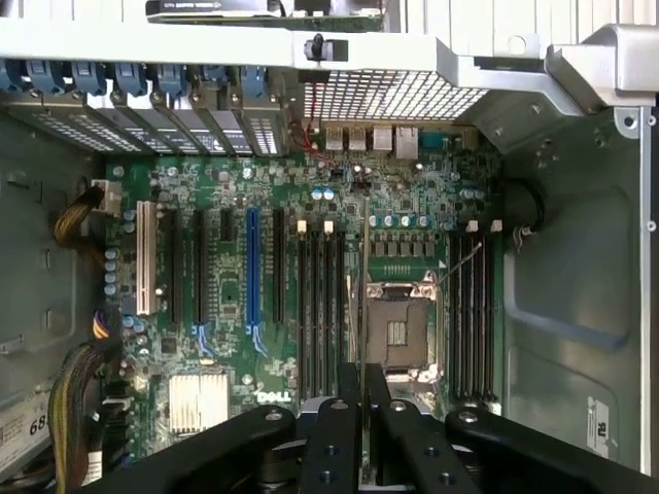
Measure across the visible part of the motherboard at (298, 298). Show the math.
True span: about 31.4 cm
Edge pixels: (106, 309), (501, 287)
Span in pixels = sqrt((501 - 106)^2 + (309 - 287)^2) = 396 px
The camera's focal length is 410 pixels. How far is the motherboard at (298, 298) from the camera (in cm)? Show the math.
Depth = focal length * true span / span in pixels = 410 * 31.4 / 396 = 32.5 cm
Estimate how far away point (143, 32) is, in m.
0.171
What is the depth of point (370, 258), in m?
0.331
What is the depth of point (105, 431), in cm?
30.0
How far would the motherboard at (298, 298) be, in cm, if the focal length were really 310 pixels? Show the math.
Depth = focal length * true span / span in pixels = 310 * 31.4 / 396 = 24.6 cm
